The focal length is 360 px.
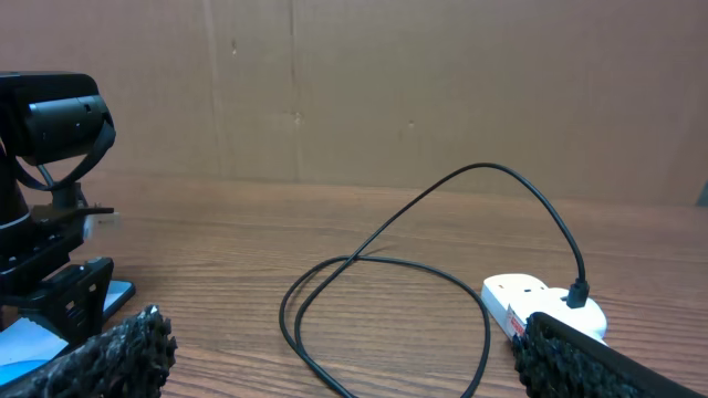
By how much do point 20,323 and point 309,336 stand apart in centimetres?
26.7

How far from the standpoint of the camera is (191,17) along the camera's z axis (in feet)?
1.85

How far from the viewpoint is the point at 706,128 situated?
527mm

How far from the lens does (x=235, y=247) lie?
1.507 ft

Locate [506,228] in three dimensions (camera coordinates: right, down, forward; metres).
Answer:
(0.220, 0.043, 0.507)

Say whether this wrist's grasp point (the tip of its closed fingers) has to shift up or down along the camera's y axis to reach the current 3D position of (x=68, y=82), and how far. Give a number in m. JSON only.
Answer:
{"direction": "up", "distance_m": 0.125}

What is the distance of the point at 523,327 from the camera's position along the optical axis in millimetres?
282

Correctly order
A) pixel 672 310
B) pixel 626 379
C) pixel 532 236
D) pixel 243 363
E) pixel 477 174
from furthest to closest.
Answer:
pixel 477 174 > pixel 532 236 > pixel 672 310 > pixel 243 363 > pixel 626 379

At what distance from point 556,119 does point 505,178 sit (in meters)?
0.12

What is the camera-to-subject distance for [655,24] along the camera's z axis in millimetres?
484

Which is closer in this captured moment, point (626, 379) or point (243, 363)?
point (626, 379)

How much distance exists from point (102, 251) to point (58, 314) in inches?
8.09

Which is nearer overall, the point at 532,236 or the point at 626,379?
the point at 626,379

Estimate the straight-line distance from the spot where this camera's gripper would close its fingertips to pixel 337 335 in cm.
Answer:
25.2

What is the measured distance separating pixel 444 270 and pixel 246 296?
0.22m

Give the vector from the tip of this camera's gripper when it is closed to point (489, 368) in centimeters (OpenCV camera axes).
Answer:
(11.6, 10.8, 20.3)

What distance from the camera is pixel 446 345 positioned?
12.57 inches

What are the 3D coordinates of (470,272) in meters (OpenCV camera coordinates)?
(0.139, 0.086, 0.414)

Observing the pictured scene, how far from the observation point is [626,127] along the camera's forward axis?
1.776 ft

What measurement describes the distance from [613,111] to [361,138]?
385 mm

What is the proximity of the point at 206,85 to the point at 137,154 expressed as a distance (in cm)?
20.4

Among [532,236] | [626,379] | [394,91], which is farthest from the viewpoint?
[394,91]

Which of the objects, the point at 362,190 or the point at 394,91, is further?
the point at 362,190

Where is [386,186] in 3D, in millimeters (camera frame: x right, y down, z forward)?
(63, -21, 633)

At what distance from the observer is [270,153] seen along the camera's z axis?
0.64m

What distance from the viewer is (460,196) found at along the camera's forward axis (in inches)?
23.73

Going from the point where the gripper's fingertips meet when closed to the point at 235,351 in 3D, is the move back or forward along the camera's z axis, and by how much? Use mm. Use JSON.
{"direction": "forward", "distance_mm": 218}
